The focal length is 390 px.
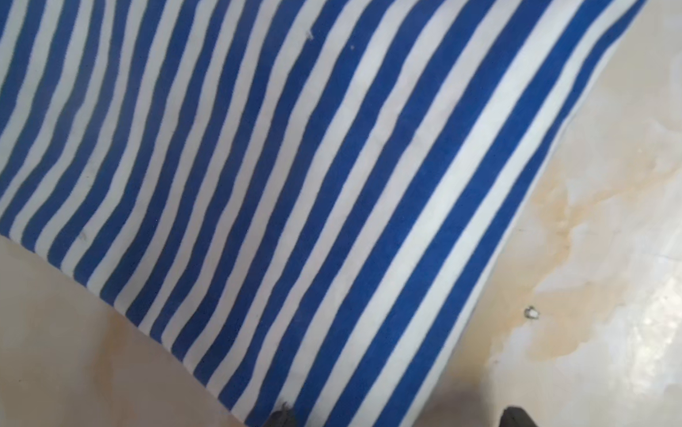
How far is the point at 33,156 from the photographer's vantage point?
0.141 metres

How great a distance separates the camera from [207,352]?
0.419 ft

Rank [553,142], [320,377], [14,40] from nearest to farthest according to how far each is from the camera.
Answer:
[553,142] < [320,377] < [14,40]

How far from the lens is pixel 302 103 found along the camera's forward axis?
4.13 inches

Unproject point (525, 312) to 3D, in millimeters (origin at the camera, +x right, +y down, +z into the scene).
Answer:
(50, 25, 98)

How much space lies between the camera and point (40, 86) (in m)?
0.137

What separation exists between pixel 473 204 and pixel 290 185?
5.0 cm

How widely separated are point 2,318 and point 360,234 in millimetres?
140

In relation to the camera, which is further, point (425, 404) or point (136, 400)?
point (136, 400)

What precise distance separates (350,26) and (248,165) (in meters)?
0.045

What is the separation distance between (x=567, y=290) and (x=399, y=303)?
0.045 m

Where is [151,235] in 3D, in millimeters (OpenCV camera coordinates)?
(-59, 7, 132)

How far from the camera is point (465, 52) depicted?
9.2 cm

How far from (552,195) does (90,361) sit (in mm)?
159

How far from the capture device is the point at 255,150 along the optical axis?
11.4 cm

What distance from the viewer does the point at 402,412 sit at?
0.108 meters

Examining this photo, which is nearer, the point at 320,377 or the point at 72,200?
the point at 320,377

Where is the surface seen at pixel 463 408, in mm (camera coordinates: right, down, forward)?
(35, 52, 105)

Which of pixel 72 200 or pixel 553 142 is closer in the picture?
pixel 553 142

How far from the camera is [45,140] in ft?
0.456

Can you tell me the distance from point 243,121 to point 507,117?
0.234 feet

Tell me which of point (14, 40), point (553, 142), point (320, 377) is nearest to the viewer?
point (553, 142)

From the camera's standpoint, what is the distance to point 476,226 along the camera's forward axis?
98 millimetres
